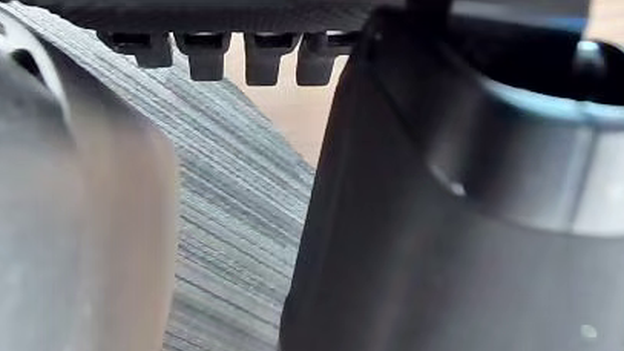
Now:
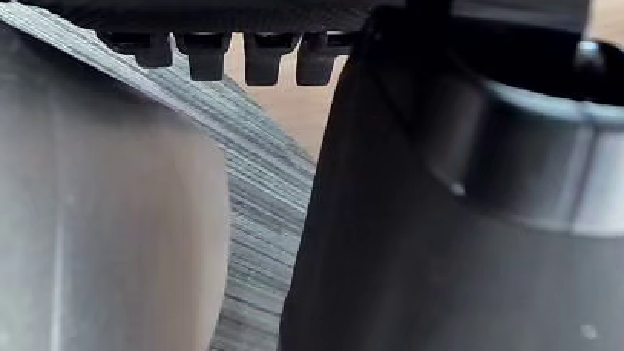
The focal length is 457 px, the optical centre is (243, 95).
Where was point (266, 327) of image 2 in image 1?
[265, 338]
